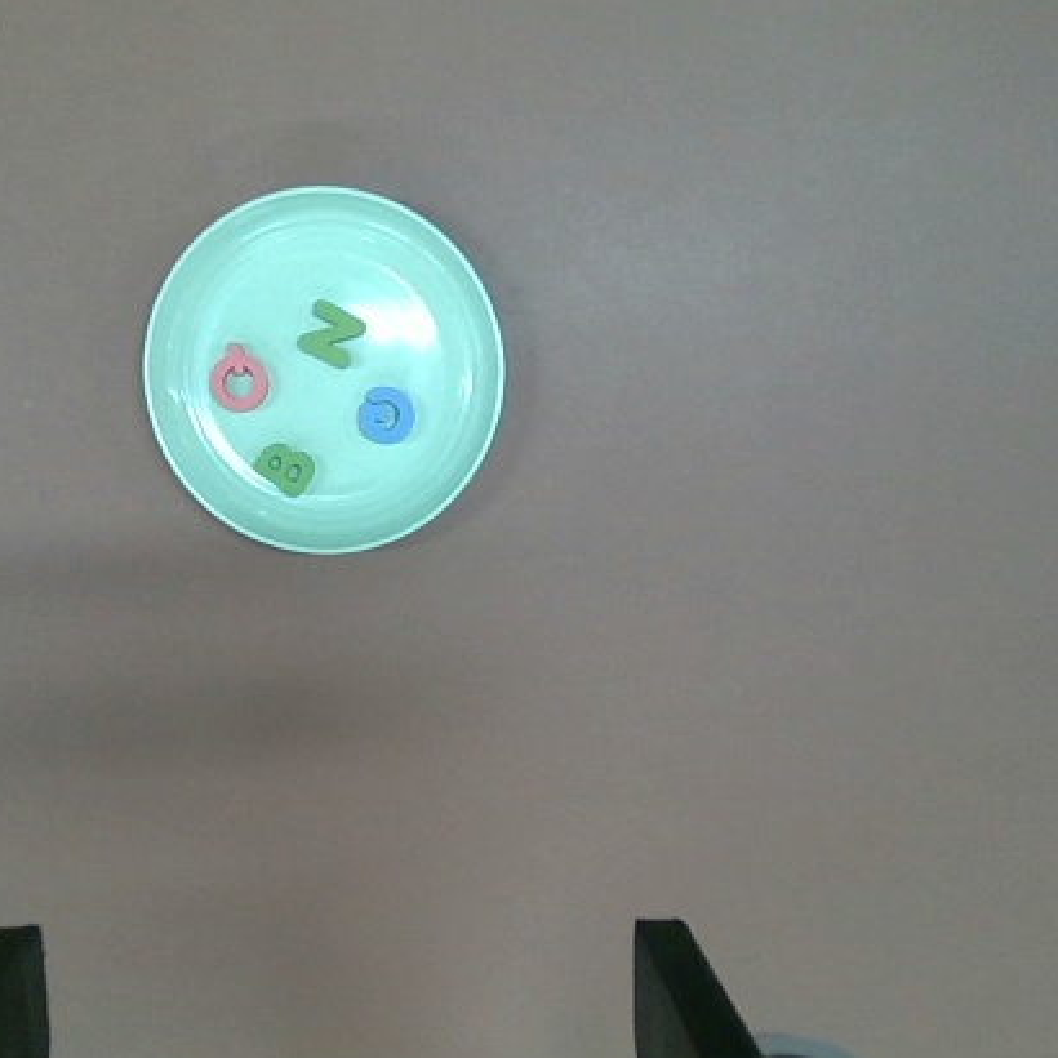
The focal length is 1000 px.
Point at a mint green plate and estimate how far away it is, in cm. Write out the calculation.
Position in the image: (323, 359)
Edge pixels: (323, 189), (323, 553)
Apparent size = 553 - 189 = 364 px
Actual size ≈ 19.9 cm
Depth = focal length * actual size / apparent size = 1000 * 19.9 / 364 = 54.7 cm
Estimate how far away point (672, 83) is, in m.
0.540
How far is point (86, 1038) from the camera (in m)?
0.651
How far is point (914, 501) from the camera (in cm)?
57.6
